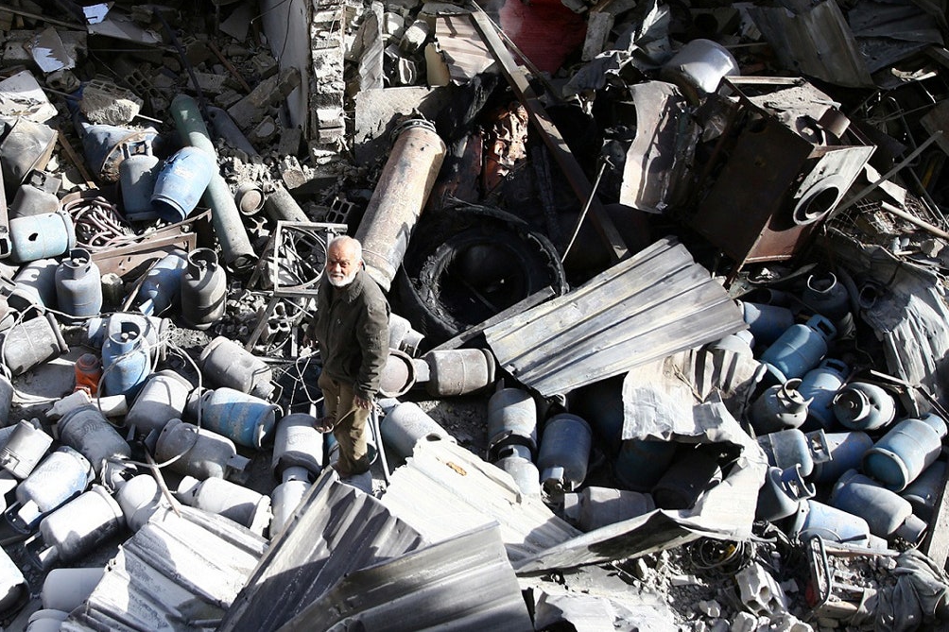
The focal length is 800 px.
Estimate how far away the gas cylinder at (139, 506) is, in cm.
483.6
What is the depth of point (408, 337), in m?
6.207
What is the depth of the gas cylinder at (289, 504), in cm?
484.0
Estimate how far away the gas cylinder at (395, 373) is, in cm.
578.1
